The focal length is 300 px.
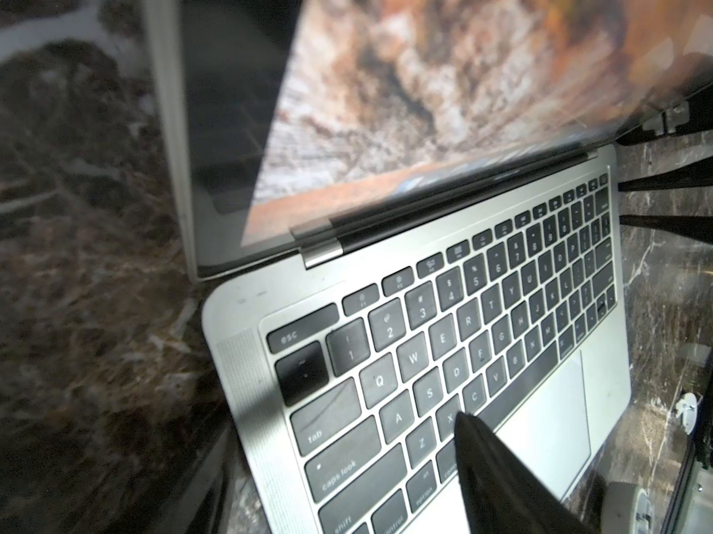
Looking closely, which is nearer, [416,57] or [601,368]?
[416,57]

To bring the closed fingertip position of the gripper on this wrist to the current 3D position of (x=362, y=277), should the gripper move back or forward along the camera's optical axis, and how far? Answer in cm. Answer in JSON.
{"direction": "forward", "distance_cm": 1.8}

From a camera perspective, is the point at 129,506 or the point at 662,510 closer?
the point at 129,506

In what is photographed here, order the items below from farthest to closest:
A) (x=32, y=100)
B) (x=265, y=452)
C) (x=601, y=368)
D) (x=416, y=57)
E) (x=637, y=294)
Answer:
(x=637, y=294)
(x=601, y=368)
(x=265, y=452)
(x=32, y=100)
(x=416, y=57)

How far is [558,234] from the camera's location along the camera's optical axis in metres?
0.196

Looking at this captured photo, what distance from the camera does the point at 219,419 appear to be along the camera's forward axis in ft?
0.315

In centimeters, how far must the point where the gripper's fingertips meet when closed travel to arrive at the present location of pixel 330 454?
2.1

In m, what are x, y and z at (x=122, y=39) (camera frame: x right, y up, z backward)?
(-0.061, 0.056, -0.075)

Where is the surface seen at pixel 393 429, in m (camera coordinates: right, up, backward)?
(0.015, -0.063, -0.126)

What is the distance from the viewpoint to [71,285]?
2.90 inches

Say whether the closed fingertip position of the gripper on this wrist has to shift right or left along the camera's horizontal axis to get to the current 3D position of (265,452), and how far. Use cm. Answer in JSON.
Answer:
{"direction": "left", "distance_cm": 2.6}

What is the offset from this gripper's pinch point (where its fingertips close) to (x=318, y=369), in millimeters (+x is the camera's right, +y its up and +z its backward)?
(-10, 14, -9)

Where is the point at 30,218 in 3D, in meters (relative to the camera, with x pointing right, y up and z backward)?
(-0.078, 0.011, -0.068)

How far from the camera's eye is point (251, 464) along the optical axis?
0.094m

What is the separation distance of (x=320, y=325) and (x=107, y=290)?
62 millimetres

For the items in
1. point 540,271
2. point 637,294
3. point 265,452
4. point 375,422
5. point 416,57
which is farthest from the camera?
point 637,294

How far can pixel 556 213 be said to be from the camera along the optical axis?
19.4 centimetres

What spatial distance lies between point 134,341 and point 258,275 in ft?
0.121

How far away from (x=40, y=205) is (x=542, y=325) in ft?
0.757

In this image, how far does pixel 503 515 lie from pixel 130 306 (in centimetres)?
10.7

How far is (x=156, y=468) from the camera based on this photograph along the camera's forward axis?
3.44 inches

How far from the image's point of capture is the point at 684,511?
0.445m

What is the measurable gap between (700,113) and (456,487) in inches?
10.98

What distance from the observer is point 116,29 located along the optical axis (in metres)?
0.074

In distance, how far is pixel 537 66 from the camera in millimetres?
61

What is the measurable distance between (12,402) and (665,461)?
0.602 m

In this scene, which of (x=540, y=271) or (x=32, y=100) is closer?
(x=32, y=100)
